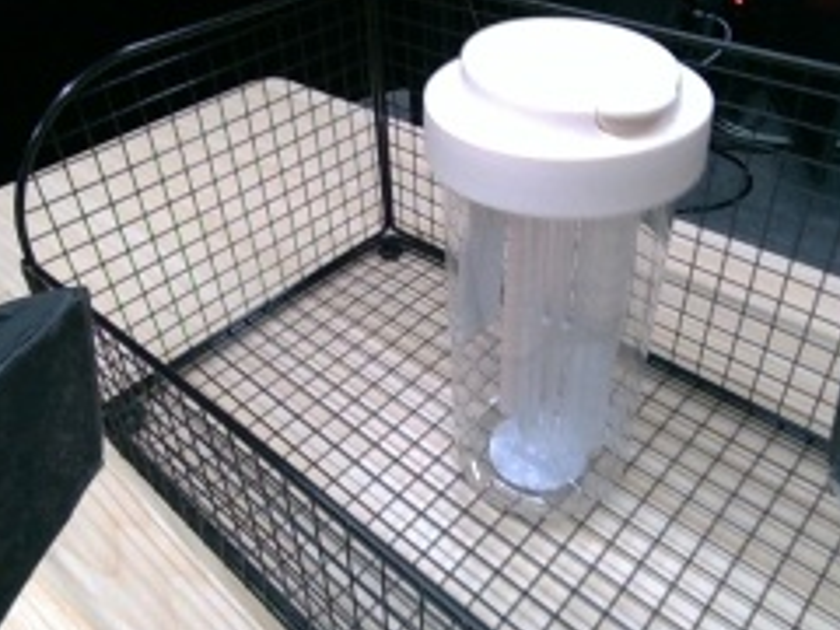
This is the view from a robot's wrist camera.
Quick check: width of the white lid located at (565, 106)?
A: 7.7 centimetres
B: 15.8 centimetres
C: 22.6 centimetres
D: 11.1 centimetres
A
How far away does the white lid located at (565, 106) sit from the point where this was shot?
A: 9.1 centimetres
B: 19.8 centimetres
B
